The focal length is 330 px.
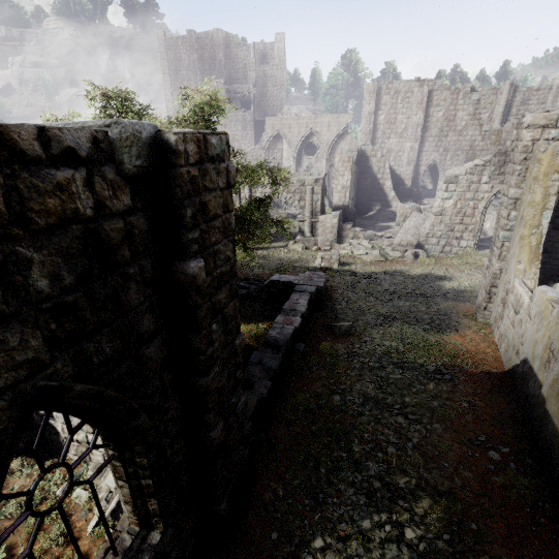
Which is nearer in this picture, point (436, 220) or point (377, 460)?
point (377, 460)

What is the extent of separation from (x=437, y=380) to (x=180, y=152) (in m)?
9.79

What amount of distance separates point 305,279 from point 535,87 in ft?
143

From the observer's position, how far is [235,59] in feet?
181

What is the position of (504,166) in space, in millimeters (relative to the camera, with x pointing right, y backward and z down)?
(12454, -19502, -6205)

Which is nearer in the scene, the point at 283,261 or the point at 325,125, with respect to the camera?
the point at 283,261

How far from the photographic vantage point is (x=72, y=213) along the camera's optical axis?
2579 millimetres

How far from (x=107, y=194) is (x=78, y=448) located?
6.66m

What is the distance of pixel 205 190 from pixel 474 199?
21.0 metres

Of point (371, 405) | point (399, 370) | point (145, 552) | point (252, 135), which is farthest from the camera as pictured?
point (252, 135)

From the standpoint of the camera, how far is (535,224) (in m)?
11.1

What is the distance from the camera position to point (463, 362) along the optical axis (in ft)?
35.4

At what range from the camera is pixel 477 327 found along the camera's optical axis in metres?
13.2

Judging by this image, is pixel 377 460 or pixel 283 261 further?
pixel 283 261

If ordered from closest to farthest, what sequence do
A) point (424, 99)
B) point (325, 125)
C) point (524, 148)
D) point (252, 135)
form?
point (524, 148), point (424, 99), point (325, 125), point (252, 135)

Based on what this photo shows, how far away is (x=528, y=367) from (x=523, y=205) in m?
5.68

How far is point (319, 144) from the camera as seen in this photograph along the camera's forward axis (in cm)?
4086

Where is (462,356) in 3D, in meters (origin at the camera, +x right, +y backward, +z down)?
(6.02, -11.23, 2.59)

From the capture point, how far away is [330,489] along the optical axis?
6.65 metres

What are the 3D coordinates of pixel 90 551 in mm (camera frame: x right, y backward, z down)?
(-3316, -5391, 4770)

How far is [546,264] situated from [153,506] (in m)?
14.3

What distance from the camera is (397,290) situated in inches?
657

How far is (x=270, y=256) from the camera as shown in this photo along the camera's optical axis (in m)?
22.8
